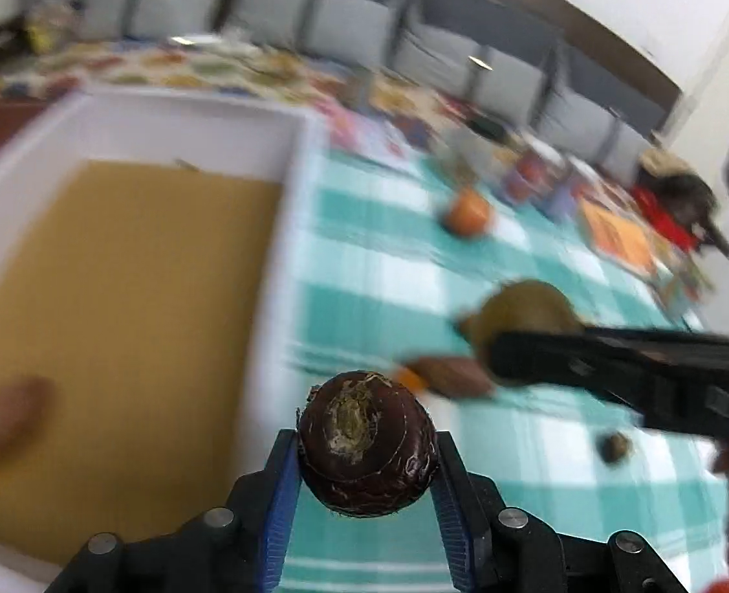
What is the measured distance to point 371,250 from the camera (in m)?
0.451

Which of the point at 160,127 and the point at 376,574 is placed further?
the point at 160,127

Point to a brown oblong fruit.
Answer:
(15, 416)

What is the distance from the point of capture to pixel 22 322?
254 mm

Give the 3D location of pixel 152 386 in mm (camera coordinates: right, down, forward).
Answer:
(-161, 65, 266)

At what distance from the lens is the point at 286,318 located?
228 millimetres

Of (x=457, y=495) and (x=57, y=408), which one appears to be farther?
(x=57, y=408)

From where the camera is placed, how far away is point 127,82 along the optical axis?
0.771 m

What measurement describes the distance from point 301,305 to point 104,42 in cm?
137.6

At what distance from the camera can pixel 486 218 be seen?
0.502 meters

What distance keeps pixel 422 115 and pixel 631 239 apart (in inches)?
25.10

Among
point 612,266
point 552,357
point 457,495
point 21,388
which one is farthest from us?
point 612,266

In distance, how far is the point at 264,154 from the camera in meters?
0.448

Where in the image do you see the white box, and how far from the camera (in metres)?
(297,183), 0.321 metres

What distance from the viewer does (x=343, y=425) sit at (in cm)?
10.6

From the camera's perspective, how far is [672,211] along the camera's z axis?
118.8 cm

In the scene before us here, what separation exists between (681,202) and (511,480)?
59.47 inches

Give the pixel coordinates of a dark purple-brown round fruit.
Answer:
(368, 461)

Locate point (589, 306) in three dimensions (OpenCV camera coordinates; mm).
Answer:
(336, 8, 530)

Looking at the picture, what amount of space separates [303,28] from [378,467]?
1.356 m
